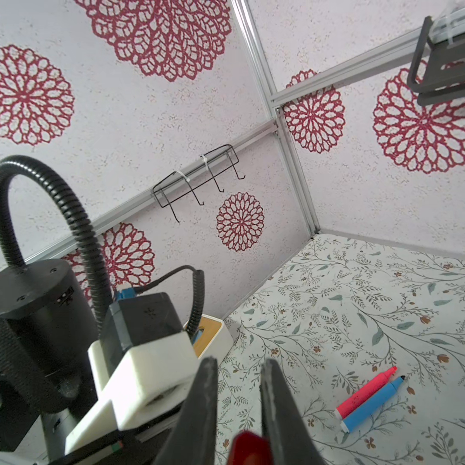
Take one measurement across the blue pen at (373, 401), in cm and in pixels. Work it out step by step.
Actual span ≈ 12.4 cm
Edges: (342, 429), (404, 376)
Span in the image = √((404 − 342)² + (429 − 376)²) = 82 px
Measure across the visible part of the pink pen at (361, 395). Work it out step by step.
Actual span ≈ 12.2 cm
Edges: (336, 416), (396, 367)
Span in the image = √((396 − 336)² + (416 − 367)²) = 77 px
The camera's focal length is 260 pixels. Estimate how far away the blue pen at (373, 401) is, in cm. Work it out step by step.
Depth = focal length × actual span / span in the image = 260 × 12.4 / 82 = 39.3 cm
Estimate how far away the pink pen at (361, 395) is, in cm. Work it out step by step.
Depth = focal length × actual span / span in the image = 260 × 12.2 / 77 = 41.2 cm
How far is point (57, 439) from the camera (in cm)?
15.4
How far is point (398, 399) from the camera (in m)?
0.390
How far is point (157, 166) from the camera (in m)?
0.651
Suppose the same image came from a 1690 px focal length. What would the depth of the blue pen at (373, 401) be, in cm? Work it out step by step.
Depth = focal length × actual span / span in the image = 1690 × 12.4 / 82 = 255.6 cm
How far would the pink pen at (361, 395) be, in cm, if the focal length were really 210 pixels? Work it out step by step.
Depth = focal length × actual span / span in the image = 210 × 12.2 / 77 = 33.3 cm
